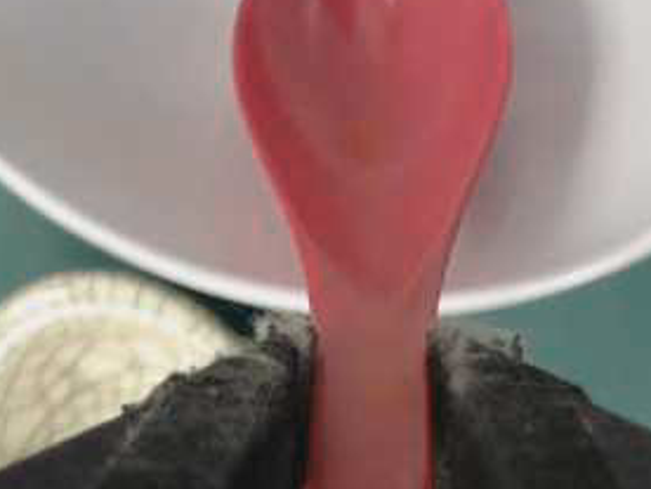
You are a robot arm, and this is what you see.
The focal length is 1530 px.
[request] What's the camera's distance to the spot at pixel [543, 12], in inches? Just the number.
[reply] 8.4
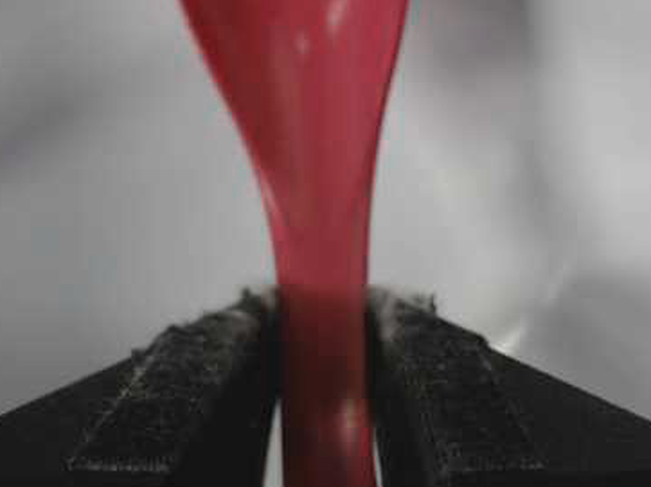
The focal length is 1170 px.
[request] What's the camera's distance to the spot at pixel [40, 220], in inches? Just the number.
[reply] 8.3
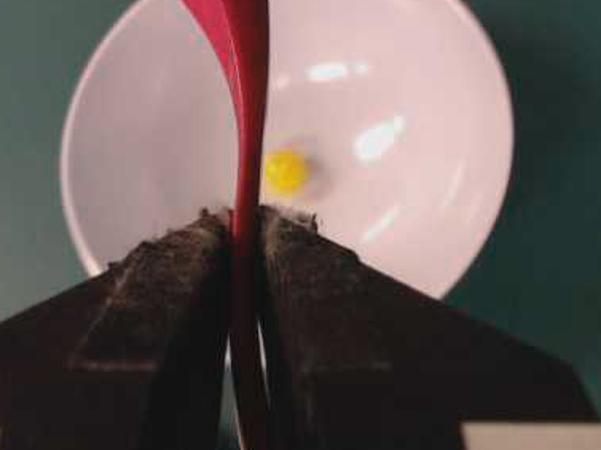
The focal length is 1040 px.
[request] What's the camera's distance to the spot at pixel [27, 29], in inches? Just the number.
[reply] 17.5
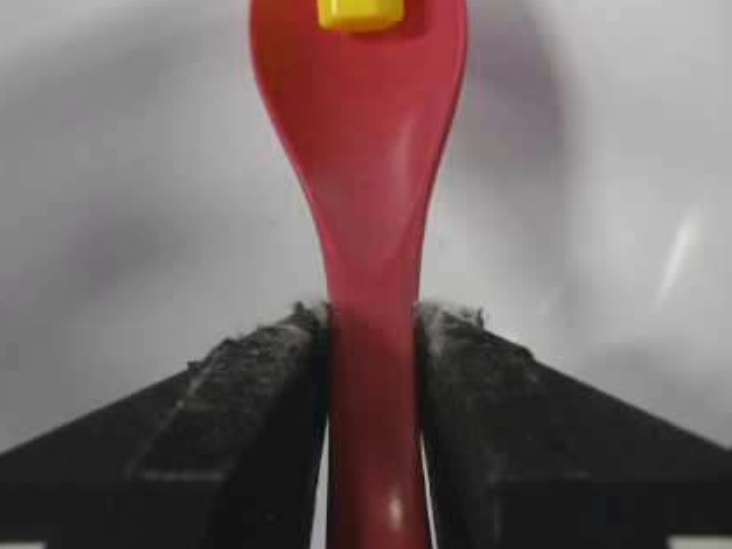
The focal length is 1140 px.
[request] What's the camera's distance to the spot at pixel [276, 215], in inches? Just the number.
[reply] 8.9
